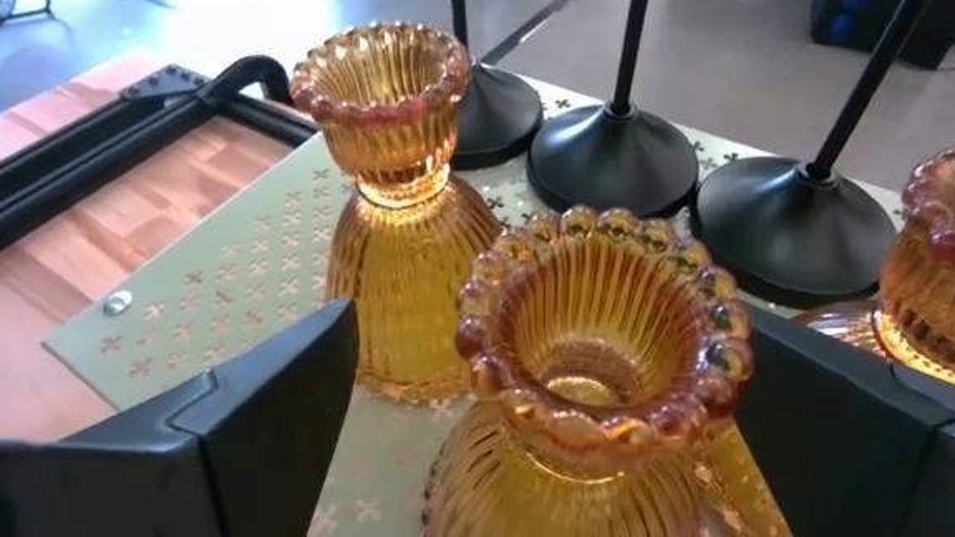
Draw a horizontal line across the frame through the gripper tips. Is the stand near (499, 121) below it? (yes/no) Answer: No.
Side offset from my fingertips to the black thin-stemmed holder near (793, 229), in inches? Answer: Right by 3 in.
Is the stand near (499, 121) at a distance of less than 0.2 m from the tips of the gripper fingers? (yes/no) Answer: Yes.
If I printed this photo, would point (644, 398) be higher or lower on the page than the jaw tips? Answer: Lower.
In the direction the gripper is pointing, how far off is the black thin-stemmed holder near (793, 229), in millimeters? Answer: Roughly 70 mm.
